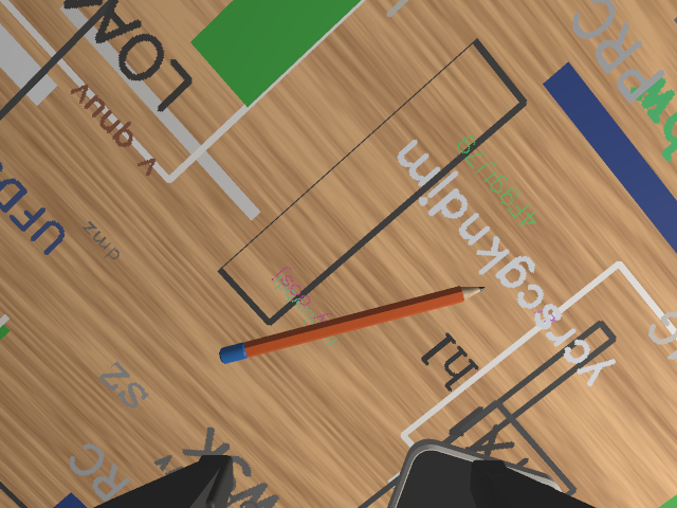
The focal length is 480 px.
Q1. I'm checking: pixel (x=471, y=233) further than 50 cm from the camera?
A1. no

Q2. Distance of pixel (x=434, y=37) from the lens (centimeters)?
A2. 20.3 cm

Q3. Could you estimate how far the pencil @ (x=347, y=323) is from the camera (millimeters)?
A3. 216 mm

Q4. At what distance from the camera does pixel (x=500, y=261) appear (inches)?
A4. 8.6 in

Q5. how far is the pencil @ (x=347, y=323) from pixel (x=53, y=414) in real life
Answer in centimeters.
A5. 15.1 cm

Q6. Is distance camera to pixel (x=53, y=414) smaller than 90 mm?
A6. no

